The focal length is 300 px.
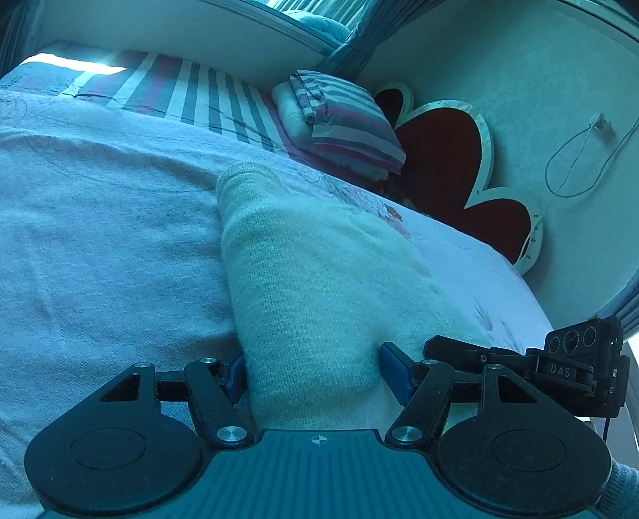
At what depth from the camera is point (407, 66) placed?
155.9 centimetres

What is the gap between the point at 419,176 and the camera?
1446 mm

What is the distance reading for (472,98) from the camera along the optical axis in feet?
4.14

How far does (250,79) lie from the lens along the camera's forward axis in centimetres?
141.7

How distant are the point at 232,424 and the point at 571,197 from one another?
1.40 m

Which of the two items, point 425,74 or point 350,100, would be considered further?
point 425,74

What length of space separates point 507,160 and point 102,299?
1.53 meters

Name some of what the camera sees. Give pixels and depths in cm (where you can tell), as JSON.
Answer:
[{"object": "bunched cream knit garment", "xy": [315, 255]}, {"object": "pale floral bedspread", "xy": [99, 223], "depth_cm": 14.4}]

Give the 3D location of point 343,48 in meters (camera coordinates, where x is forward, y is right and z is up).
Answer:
(1.386, 0.135, 1.359)

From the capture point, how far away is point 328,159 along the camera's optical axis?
1224 millimetres

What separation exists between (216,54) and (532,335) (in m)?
1.84

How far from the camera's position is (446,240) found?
510 millimetres

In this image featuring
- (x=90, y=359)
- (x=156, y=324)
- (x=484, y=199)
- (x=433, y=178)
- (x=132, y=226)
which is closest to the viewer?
(x=90, y=359)

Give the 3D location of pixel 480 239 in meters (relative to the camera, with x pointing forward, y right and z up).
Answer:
(1.163, 0.694, 0.170)

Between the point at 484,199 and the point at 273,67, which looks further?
the point at 273,67

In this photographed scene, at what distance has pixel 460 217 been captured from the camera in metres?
1.25

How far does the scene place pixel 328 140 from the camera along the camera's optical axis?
1.13 metres

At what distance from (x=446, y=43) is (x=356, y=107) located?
39.47 inches
